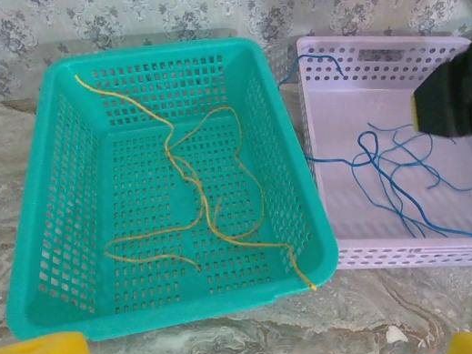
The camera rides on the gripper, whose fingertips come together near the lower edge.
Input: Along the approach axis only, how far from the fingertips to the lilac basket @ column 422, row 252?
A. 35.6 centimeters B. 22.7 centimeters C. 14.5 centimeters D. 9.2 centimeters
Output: B
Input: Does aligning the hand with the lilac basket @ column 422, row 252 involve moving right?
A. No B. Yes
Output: B
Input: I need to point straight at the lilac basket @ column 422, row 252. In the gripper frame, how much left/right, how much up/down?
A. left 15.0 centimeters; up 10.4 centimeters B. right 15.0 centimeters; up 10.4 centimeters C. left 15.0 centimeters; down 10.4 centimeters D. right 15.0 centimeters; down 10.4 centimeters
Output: D
